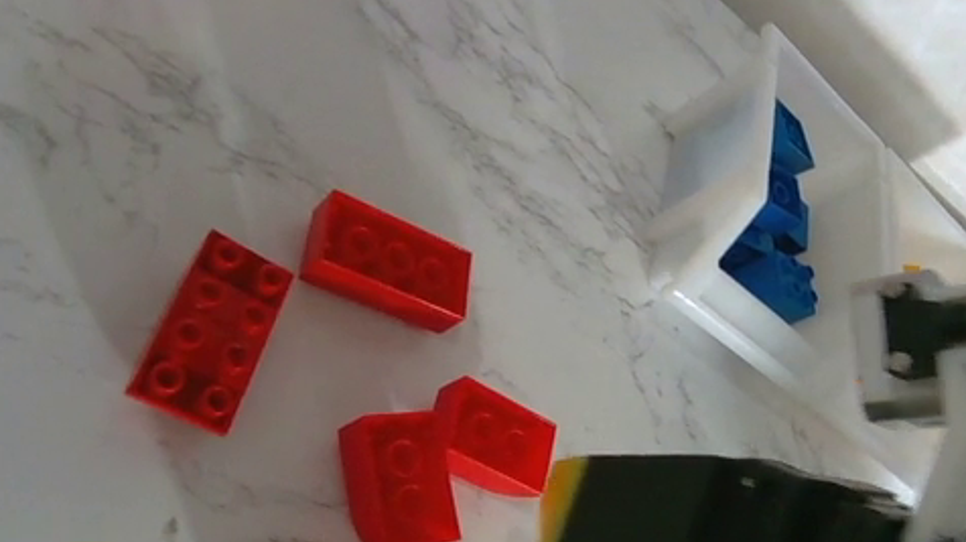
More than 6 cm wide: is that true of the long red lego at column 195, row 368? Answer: No
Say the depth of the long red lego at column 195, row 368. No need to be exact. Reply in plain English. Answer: The long red lego at column 195, row 368 appears at a camera distance of 24 cm.
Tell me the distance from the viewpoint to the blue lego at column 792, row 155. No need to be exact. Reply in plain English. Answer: As far as I can tell, the blue lego at column 792, row 155 is 45 cm from the camera.
